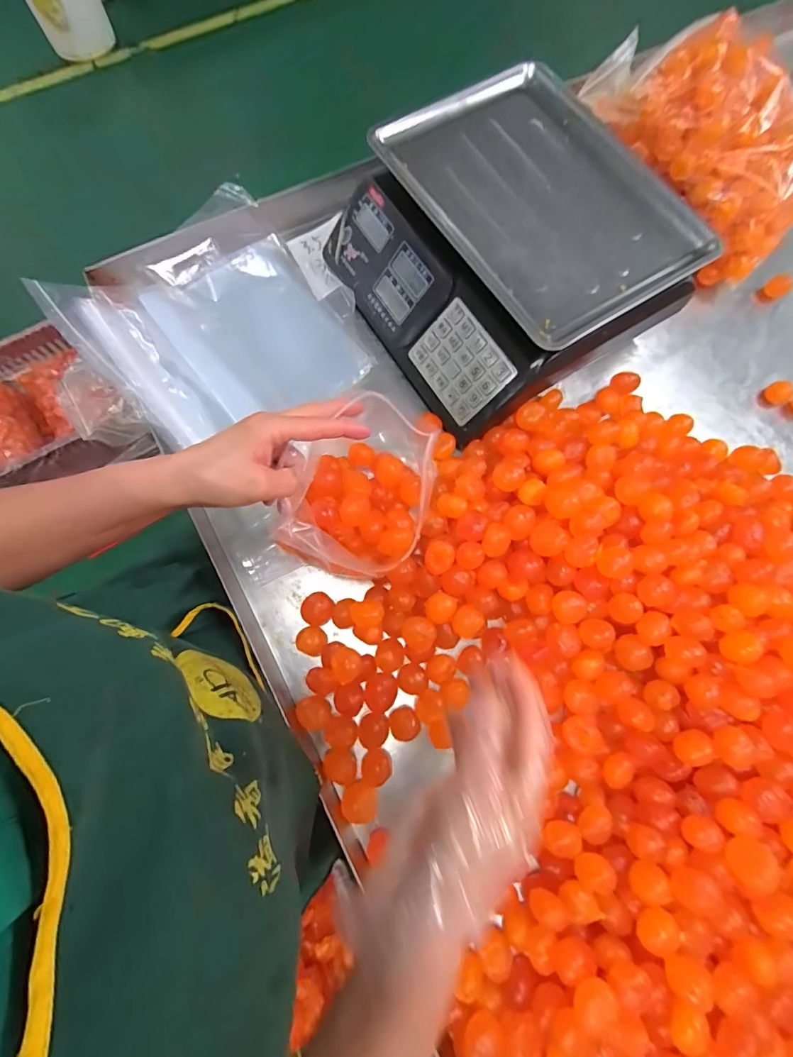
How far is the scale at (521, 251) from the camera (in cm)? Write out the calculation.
Endpoints: (373, 334), (633, 153)
Real size ≈ 38.1 cm
Apparent size = √((633 − 373)² + (334 − 153)²) = 317 px
Focal length ≈ 430 px
Distance = focal length × real size / apparent size = 430 × 38.1 / 317 = 51.7 cm
